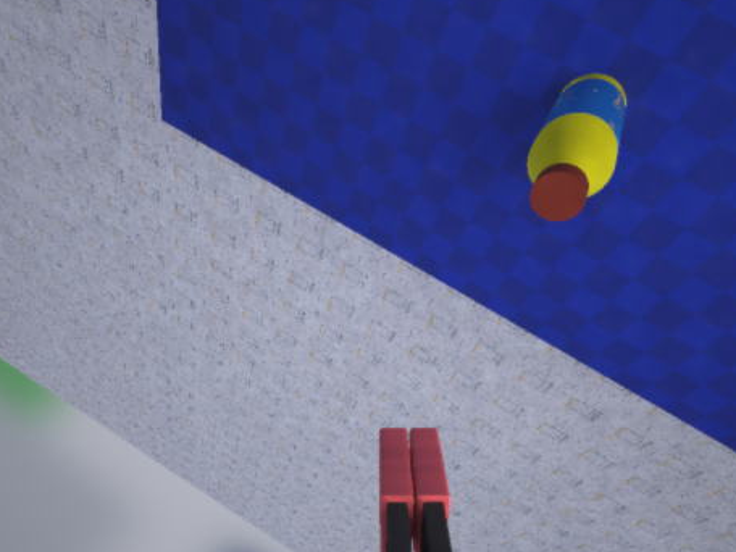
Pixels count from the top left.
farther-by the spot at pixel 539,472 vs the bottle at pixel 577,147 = 150 cm
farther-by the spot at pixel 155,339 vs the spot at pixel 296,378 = 42 cm
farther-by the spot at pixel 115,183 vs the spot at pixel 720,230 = 155 cm
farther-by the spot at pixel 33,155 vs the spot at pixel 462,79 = 167 cm
